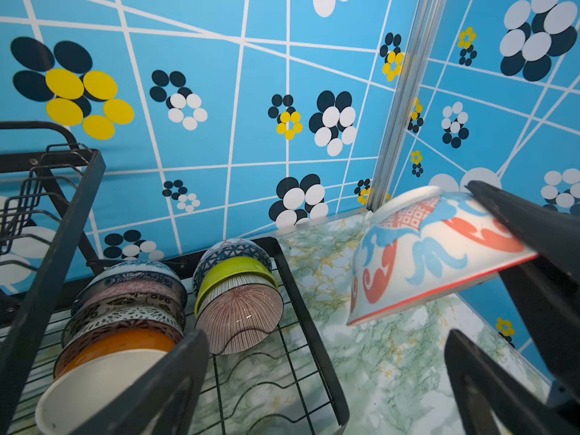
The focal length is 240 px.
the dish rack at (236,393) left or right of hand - Left
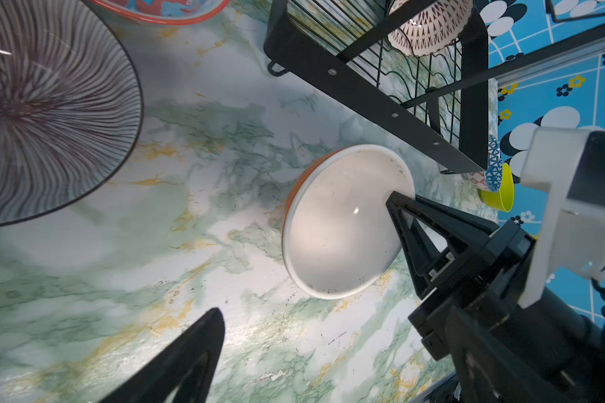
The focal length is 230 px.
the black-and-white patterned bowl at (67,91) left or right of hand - Left
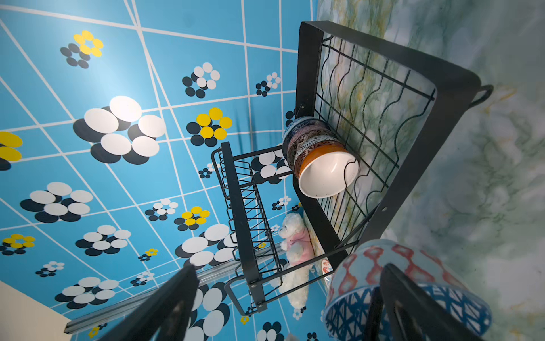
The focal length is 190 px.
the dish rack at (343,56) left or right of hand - Right
